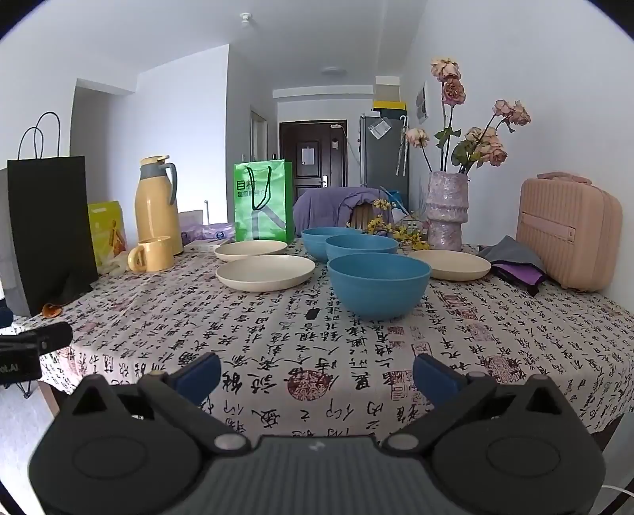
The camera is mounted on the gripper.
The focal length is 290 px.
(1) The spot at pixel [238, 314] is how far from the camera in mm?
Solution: 424
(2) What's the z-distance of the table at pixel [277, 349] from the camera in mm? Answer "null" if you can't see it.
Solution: 332
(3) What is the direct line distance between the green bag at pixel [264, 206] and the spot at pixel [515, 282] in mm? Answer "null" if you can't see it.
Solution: 720
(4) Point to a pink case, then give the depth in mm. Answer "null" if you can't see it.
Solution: [569, 238], 448 mm
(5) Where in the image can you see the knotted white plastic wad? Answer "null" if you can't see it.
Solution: null
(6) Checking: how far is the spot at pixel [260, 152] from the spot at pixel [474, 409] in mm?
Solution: 4589
